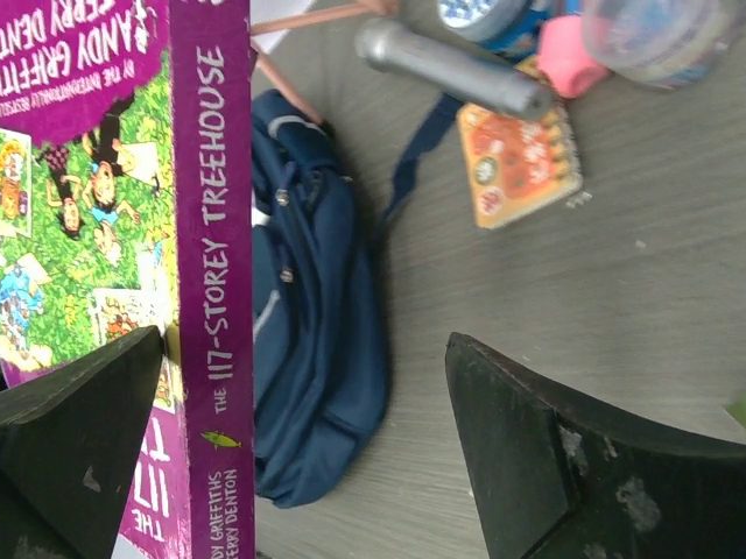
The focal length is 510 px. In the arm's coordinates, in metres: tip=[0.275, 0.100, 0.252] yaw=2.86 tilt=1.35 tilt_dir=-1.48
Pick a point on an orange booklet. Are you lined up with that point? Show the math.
Orange booklet: at (518, 163)
Spot straight below the gripper: (676, 374)
Error right in the picture ≈ -0.069 m
Error up in the picture ≈ 0.154 m
Picture right, in the arm's axes = (cos(yaw), sin(yaw)) = (cos(2.86), sin(2.86)) = (-0.961, 0.278)
Picture up, in the arm's axes = (-sin(yaw), cos(yaw)) = (-0.278, -0.961)
Move = error right * picture right + error up * picture up = -0.069 * (-0.961, 0.278) + 0.154 * (-0.278, -0.961) = (0.023, -0.167) m
New position = tip + move = (0.275, 0.100) + (0.023, -0.167) = (0.298, -0.067) m
Distance to move = sqrt(0.023^2 + (-0.167)^2) = 0.169 m
Lined up (within 0.02 m)? 0.169 >= 0.02, so no
